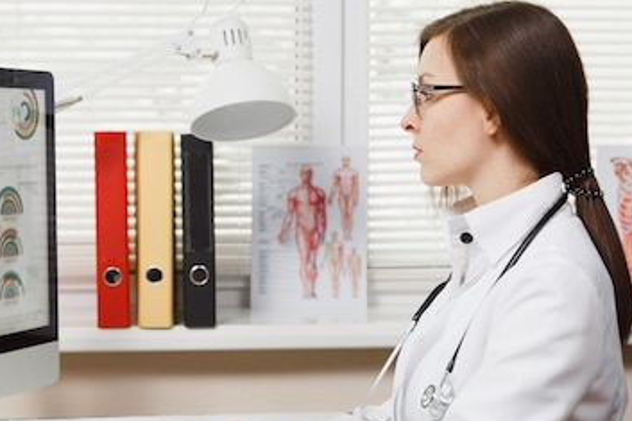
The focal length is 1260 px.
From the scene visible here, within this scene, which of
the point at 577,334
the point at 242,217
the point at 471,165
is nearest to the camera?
the point at 577,334

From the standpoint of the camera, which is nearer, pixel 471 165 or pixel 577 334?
pixel 577 334

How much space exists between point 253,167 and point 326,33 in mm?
333

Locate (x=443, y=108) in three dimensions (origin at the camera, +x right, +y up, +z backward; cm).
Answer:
(17, 13, -165)

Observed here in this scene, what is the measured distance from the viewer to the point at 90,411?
243 centimetres

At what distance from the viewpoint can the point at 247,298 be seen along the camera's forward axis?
2621mm

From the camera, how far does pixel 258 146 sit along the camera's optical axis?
2564 mm

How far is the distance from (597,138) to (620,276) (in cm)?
120

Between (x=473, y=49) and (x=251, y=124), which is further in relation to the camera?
(x=251, y=124)

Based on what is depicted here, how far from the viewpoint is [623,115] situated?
108 inches

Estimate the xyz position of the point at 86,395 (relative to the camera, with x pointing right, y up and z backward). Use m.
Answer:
(-0.45, -0.36, -2.43)

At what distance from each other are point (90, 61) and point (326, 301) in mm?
683

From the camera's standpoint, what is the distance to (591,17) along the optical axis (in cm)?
271

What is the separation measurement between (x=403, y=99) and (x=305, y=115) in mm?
210

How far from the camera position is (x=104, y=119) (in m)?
2.55

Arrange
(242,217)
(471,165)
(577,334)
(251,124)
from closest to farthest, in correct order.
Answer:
(577,334), (471,165), (251,124), (242,217)

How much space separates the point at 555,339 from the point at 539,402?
7 centimetres

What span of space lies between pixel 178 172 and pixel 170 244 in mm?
207

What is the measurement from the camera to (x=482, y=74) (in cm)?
162

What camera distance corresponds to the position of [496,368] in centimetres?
138

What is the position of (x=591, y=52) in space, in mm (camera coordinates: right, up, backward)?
(588, 336, -2720)

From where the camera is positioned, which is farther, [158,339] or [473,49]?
[158,339]

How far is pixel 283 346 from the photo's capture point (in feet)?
7.81
